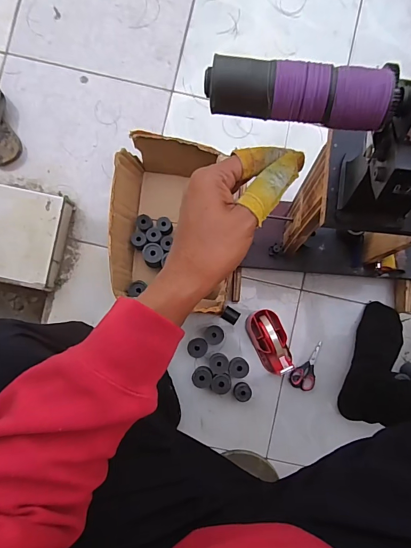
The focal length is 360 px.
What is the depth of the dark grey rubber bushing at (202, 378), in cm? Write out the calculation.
Opposite edges: (202, 365), (202, 389)
Actual size: about 5.3 cm
Size in the image = 389 - 365 = 24 px
Distance from the camera = focal length * actual size / size in the image = 360 * 5.3 / 24 = 79.5 cm
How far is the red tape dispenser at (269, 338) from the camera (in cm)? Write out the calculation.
Opposite edges: (257, 310), (284, 374)
Actual size: about 15.3 cm
Size in the image = sqrt((284 - 257)^2 + (374 - 310)^2) = 69 px
Distance from the camera = focal length * actual size / size in the image = 360 * 15.3 / 69 = 79.8 cm
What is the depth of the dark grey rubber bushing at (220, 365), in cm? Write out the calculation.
Opposite edges: (218, 352), (218, 374)
Actual size: about 5.1 cm
Size in the image = 374 - 352 = 22 px
Distance from the camera = focal length * actual size / size in the image = 360 * 5.1 / 22 = 83.5 cm
